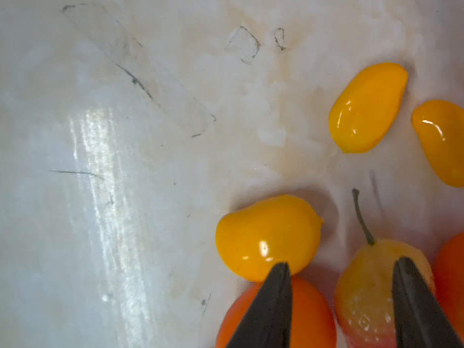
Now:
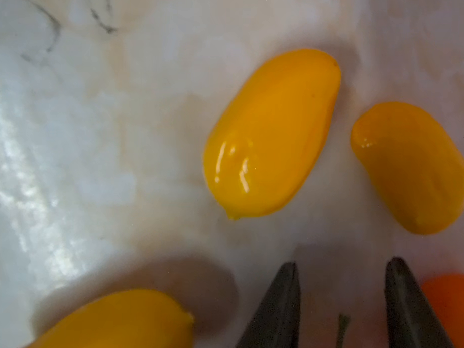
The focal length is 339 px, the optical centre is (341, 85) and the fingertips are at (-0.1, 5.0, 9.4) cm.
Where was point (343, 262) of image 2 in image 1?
[403, 211]
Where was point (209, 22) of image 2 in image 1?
[331, 47]
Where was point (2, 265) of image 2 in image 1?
[218, 171]
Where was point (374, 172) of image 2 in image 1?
[425, 139]
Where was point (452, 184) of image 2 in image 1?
out of view
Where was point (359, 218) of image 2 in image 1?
[414, 180]
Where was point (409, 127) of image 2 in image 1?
[449, 114]
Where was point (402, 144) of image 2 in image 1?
[444, 124]
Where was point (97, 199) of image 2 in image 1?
[265, 141]
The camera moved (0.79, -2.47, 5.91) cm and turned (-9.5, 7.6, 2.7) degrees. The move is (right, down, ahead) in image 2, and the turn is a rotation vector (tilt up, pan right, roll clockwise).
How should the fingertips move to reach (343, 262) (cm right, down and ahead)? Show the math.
In image 1: (403, 211)
Lens distortion: small
Without the rotation = (403, 211) rotated by (9.5, -7.6, -2.7) degrees = (360, 147)
Disparity in y = 147 - 262 = -115 px
Pixels from centre = 147 - 85 = 62 px
Depth = (focal length · move down - pixels from centre · move ahead) / disparity = (339 · (-2.47) - 62 · 5.91) / (-115) = (-837.33 - 366.42) / (-115) = -1203.75 / (-115) = 10.5 cm
Right of the camera ≈ 0.1 cm
Down from the camera ≈ 5.1 cm
From the fingertips = (right, down, depth) - fingertips = (0.1, 5.1, 10.5) - (-0.1, 5.0, 9.4) = (0.2, 0.1, 1.1) cm
Is that point where the fingertips would close? maybe
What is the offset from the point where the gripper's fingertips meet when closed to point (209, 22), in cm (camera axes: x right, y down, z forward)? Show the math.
In image 1: (331, 47)
Lens distortion: small
Without the rotation = (331, 47) rotated by (9.5, -7.6, -2.7) degrees = (281, -11)
Disparity in x = 281 - 209 = 72 px
Pixels from centre = 281 - 341 = -60 px
Depth = (focal length · move right - pixels from centre · move ahead) / disparity = (339 · 0.79 - (-60) · 5.91) / 72 = (267.81 - (-354.6)) / 72 = 622.41 / 72 = 8.6 cm
Right of the camera = (x - centre x) · depth / focal length = (209 - 341) · 8.6 / 339 = -3.3 cm
Down from the camera = (y - centre y) · depth / focal length = (22 - 85) · 8.6 / 339 = -1.6 cm
From the fingertips = (right, down, depth) - fingertips = (-3.3, -1.6, 8.6) - (-0.1, 5.0, 9.4) = (-3.2, -6.6, -0.8) cm
Is that point where the fingertips would close? no
